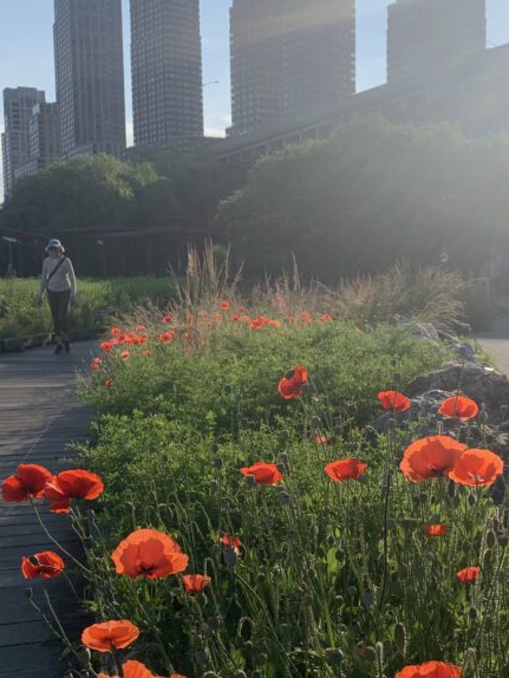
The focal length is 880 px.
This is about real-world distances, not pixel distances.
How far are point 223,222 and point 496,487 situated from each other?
28178 millimetres

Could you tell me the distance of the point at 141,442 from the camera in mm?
4047

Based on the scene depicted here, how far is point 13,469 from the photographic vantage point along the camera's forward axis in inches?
220

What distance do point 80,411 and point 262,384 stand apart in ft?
10.1

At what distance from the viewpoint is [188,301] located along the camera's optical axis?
993cm

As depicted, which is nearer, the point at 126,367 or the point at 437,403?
the point at 437,403

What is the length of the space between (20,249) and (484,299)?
1451 inches

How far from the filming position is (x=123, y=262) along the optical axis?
4587 centimetres

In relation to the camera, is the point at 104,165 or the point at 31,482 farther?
the point at 104,165

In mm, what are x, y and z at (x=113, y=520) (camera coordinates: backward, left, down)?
(-3193, 504, 654)

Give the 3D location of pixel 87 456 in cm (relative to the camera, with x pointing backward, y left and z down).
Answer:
(-448, 83, 59)

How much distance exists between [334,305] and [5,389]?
424 cm

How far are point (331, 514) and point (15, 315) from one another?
15.4 metres

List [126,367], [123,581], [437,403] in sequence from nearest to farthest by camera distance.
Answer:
[123,581], [437,403], [126,367]

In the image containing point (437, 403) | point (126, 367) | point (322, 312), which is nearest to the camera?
point (437, 403)

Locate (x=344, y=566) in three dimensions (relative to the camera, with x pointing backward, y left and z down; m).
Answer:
(-2.34, -0.24, 0.61)

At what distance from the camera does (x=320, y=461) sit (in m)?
3.25

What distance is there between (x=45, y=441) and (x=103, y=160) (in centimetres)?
5311

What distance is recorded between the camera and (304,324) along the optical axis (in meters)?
8.43

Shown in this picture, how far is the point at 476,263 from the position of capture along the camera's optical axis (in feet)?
85.7

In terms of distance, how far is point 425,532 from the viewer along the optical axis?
1.98 m

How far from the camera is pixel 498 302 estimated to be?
27.2 m

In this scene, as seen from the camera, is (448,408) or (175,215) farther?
(175,215)
